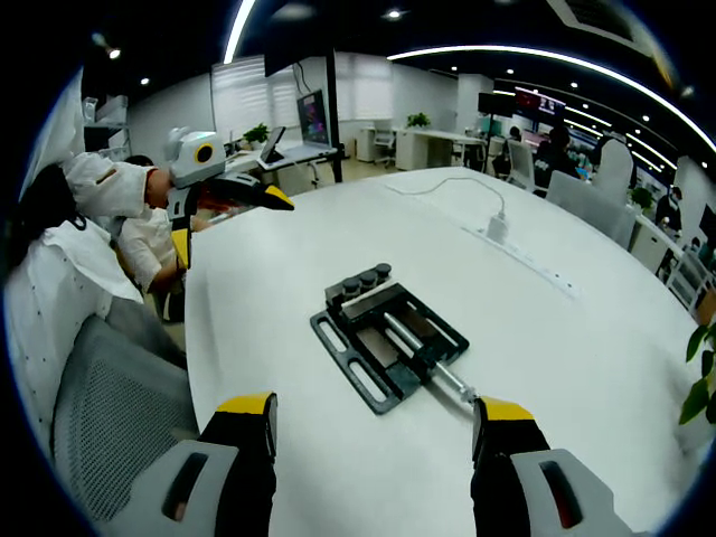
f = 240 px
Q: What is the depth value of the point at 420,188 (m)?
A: 0.710 m
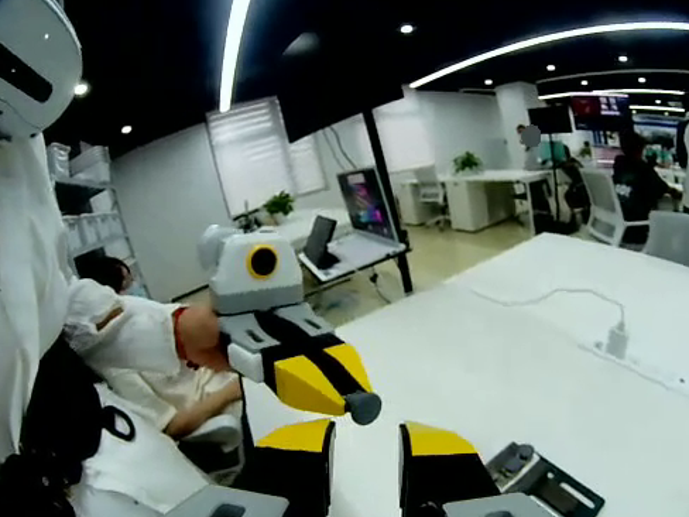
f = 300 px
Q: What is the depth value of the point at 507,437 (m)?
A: 0.307 m
